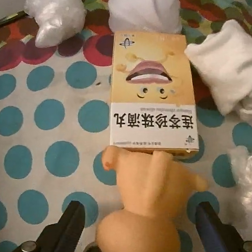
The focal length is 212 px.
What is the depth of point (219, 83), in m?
0.116
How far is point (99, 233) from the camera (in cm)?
9.1
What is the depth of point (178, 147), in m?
0.113
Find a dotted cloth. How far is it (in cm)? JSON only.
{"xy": [32, 123], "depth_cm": 13.9}
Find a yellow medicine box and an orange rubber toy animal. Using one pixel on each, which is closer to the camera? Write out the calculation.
Yellow medicine box: pixel (151, 92), depth ≈ 11.9 cm
Orange rubber toy animal: pixel (143, 219), depth ≈ 9.0 cm
Compare the depths: 9.0 < 11.9
Closer to the camera: orange rubber toy animal
